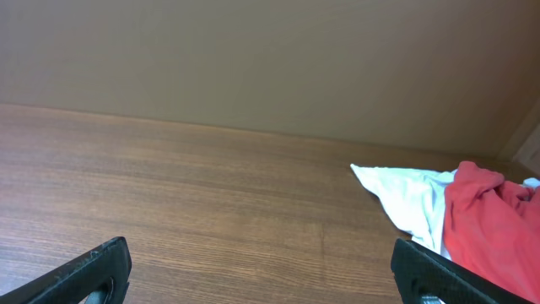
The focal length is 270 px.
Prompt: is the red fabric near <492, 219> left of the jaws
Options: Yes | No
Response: No

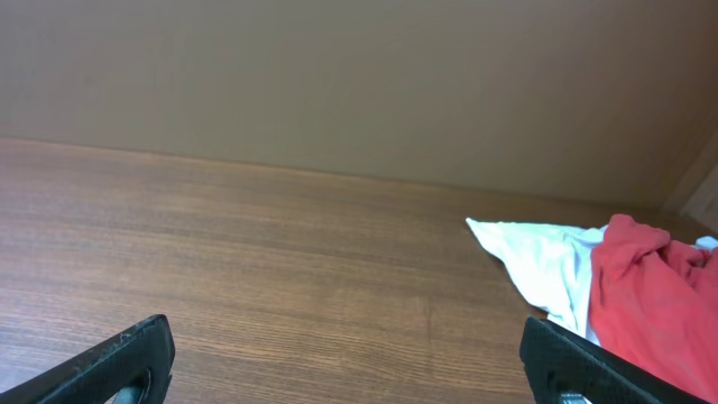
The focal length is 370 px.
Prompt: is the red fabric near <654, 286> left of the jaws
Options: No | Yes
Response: No

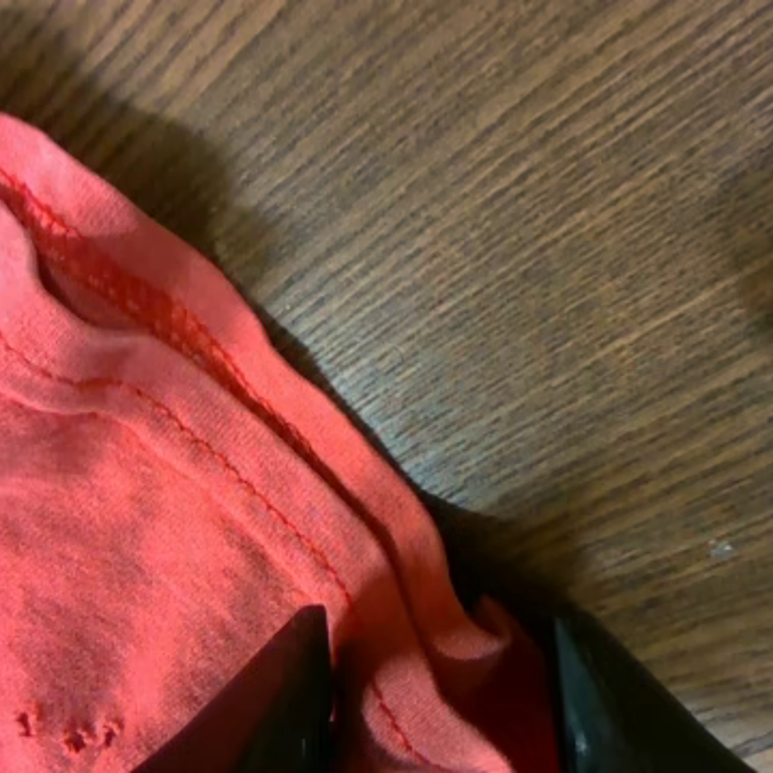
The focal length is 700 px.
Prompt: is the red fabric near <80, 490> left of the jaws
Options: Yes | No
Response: Yes

